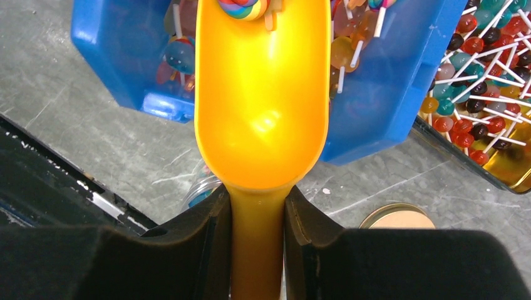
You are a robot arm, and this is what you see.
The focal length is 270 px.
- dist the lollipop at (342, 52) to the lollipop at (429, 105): 10.7 cm
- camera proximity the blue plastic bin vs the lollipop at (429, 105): the blue plastic bin
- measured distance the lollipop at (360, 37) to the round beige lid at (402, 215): 18.4 cm
